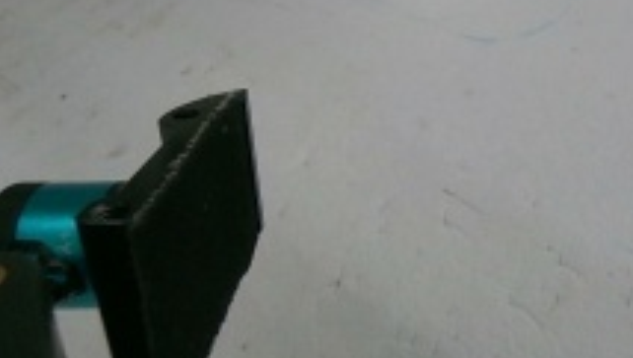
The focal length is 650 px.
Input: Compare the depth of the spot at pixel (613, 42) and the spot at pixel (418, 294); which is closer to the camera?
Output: spot at pixel (418, 294)
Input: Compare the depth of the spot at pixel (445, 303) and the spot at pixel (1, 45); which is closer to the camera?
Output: spot at pixel (445, 303)
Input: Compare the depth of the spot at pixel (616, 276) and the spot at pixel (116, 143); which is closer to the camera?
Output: spot at pixel (616, 276)
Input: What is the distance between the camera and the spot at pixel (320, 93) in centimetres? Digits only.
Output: 21.4
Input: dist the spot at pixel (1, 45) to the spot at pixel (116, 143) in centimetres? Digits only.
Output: 6.5
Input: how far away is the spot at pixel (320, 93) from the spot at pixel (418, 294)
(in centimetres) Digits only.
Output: 7.9
